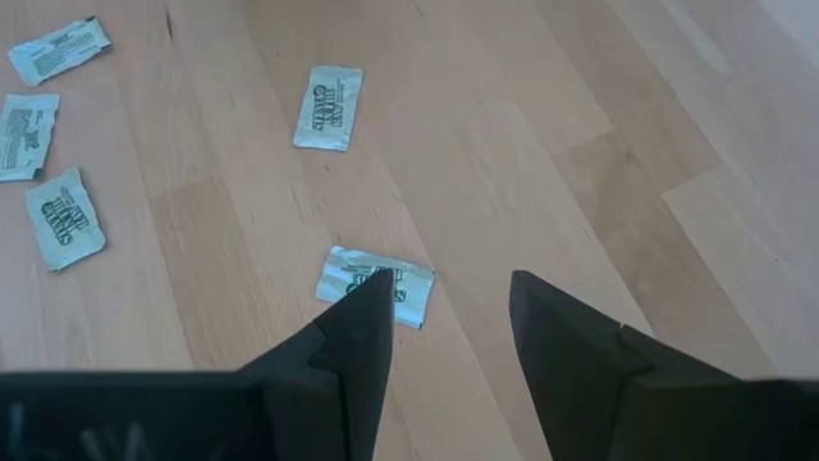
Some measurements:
**To stop the table packet at column 330, row 96 from being pushed sideways into the small green packet at column 58, row 202, which side of the table packet at column 330, row 96 should a stopper go on, right or left, as the camera sees it?**
left

**After the wrist spins the camera half a turn around its viewing axis, where would the small green packet at column 58, row 202 be relative to the table packet at column 330, row 96: right or left?**
right

**Trimming the image upward from its lower edge, which of the small green packet at column 58, row 202 or the table packet at column 330, row 96 is the first to be trimmed off?**
the small green packet

